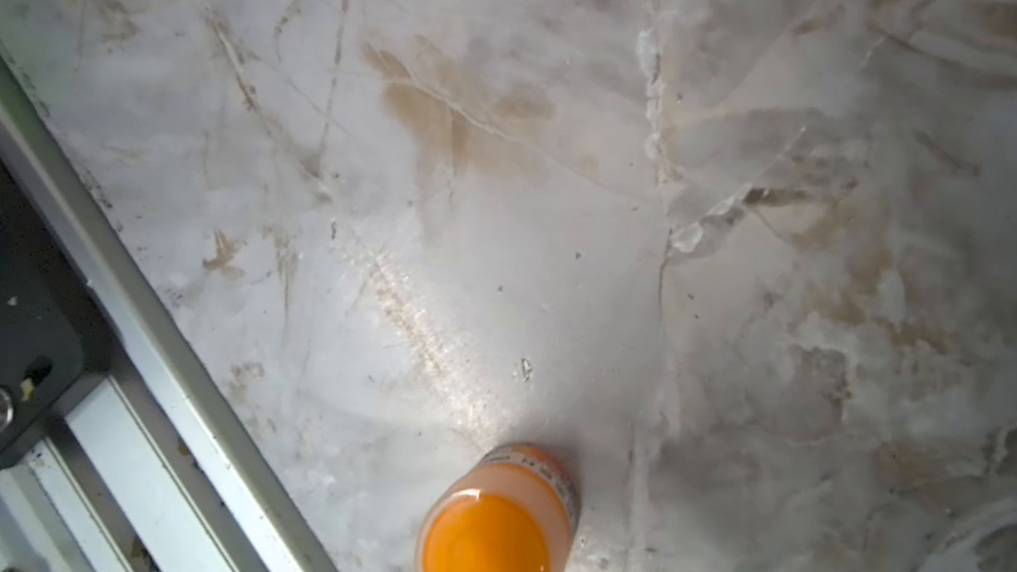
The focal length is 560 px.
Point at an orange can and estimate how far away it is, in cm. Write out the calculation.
Pixel: (503, 521)
Edge pixels: (430, 510), (564, 569)
Size in pixels = √((564 - 430)² + (569 - 510)²) = 146 px
True size ≈ 3.3 cm
Distance from the camera = focal length × true size / size in pixels = 560 × 3.3 / 146 = 12.7 cm
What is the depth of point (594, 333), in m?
0.155
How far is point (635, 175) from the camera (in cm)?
15.4
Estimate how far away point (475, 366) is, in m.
0.160
